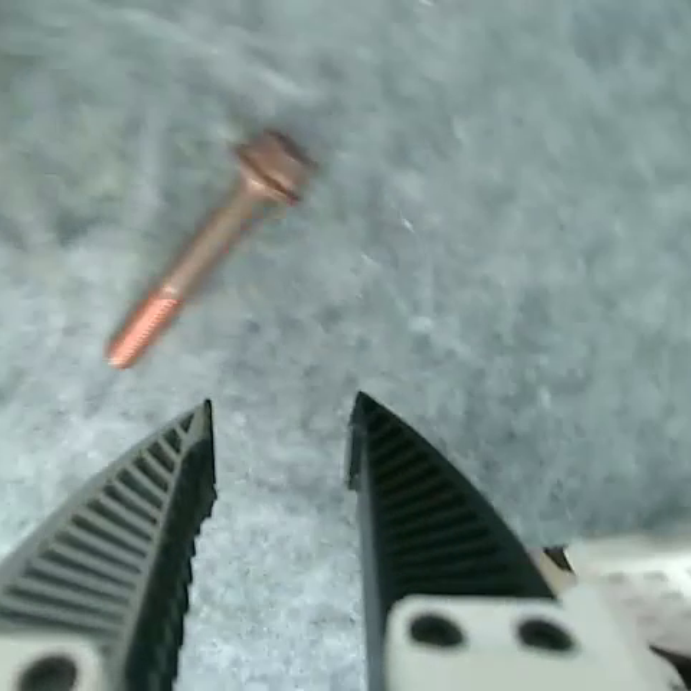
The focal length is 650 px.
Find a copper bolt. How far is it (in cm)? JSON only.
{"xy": [208, 245], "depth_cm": 16.7}
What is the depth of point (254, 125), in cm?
15.7
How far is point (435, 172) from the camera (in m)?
0.155
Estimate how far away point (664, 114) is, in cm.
15.2
